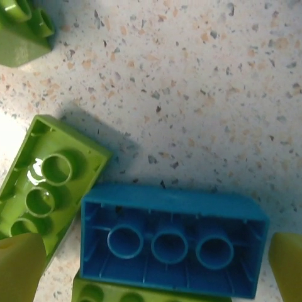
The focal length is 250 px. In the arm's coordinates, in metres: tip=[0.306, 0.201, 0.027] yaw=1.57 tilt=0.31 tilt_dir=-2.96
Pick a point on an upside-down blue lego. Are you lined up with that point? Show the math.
Upside-down blue lego: pixel (170, 239)
Going straight down, the gripper lands at: (156, 244)
Gap right in the image ≈ 0.005 m
Gap up in the image ≈ 0.001 m
Image right, in the arm's axes = (cos(yaw), sin(yaw)) = (cos(1.57), sin(1.57)) = (0.001, 1.000)
Image up, in the arm's axes = (-sin(yaw), cos(yaw)) = (-1.000, 0.001)
Move = gap right · image right + gap up · image up = 0.005 · (0.001, 1.000) + 0.001 · (-1.000, 0.001) = (-0.001, 0.005) m
Target = tip + move = (0.306, 0.201) + (-0.001, 0.005) = (0.305, 0.206) m
Distance to move = √((-0.001)² + 0.005²) = 0.005 m
Lined up (within 0.02 m)? 0.005 < 0.02, so yes
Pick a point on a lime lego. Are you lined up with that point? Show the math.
Lime lego: pixel (45, 189)
Going straight down, the gripper lands at: (156, 244)
Gap right in the image ≈ -0.043 m
Gap up in the image ≈ 0.020 m
Image right, in the arm's axes = (cos(yaw), sin(yaw)) = (cos(1.57), sin(1.57)) = (0.001, 1.000)
Image up, in the arm's axes = (-sin(yaw), cos(yaw)) = (-1.000, 0.001)
Move = gap right · image right + gap up · image up = -0.043 · (0.001, 1.000) + 0.020 · (-1.000, 0.001) = (-0.020, -0.043) m
Target = tip + move = (0.306, 0.201) + (-0.020, -0.043) = (0.286, 0.158) m
Distance to move = √((-0.020)² + (-0.043)²) = 0.047 m
Lined up (within 0.02 m)? 0.047 ≥ 0.02, so no
